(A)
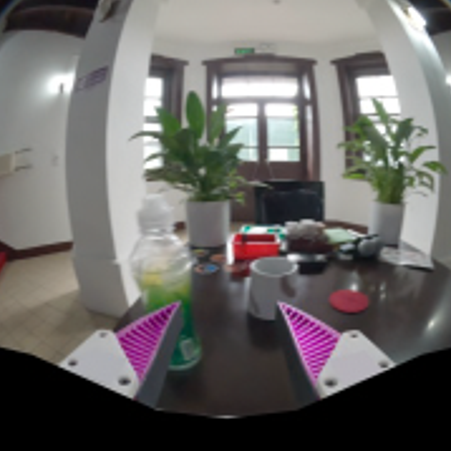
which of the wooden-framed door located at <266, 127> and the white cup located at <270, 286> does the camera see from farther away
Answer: wooden-framed door
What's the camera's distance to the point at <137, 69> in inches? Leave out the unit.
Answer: 45.1
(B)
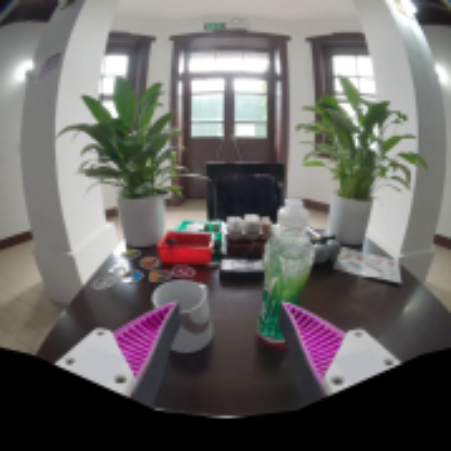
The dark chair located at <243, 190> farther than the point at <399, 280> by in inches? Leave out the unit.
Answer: 26.4
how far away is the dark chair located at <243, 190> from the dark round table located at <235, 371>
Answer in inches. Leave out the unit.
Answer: 35.9
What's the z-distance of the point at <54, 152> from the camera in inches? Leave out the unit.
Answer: 33.1
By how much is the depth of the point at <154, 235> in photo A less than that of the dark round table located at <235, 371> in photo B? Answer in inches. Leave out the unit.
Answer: 3.6
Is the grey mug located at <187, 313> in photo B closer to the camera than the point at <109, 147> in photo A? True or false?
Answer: true
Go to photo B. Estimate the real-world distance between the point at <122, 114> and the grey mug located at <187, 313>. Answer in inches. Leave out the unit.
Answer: 21.8
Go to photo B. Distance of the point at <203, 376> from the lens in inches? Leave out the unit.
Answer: 10.7
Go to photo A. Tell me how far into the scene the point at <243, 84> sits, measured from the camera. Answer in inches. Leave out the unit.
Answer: 120.6
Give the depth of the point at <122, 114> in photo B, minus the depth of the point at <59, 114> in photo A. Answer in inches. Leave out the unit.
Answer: -63.2
